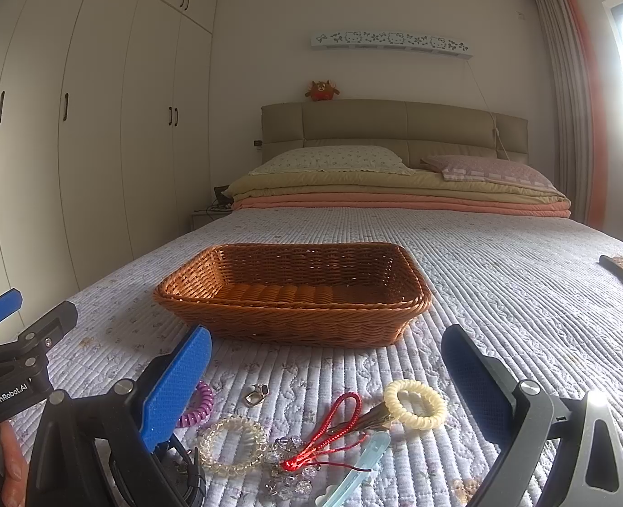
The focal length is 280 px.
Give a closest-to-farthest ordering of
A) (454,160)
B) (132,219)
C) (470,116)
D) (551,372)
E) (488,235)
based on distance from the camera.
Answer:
1. (551,372)
2. (488,235)
3. (454,160)
4. (132,219)
5. (470,116)

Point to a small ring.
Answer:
(255, 395)

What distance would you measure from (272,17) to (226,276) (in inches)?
85.21

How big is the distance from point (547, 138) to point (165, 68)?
2.726 m

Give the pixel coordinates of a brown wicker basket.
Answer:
[293, 295]

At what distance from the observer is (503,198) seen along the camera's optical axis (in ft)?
3.450

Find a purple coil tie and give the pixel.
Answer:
(197,404)

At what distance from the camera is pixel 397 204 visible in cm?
112.4

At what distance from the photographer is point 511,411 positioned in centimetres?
5.3

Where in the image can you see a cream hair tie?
(415, 404)

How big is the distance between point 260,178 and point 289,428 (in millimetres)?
1148

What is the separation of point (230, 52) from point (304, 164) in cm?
138.8

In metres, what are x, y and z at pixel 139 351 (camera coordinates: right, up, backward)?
(-0.193, -0.108, -0.256)

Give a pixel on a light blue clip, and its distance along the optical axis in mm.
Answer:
[350, 479], 131 mm

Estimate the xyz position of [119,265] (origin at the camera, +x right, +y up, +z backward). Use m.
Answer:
(-0.975, -0.062, -1.181)

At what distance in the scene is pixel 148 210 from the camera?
1389 millimetres

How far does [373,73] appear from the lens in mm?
1599

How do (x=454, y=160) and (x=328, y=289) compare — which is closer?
(x=328, y=289)

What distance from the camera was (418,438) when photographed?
0.156 m

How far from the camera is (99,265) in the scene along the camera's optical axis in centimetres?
104.1

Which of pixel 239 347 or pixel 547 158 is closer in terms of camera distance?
pixel 239 347

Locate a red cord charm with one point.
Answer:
(334, 429)

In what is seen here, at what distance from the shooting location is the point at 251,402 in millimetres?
201
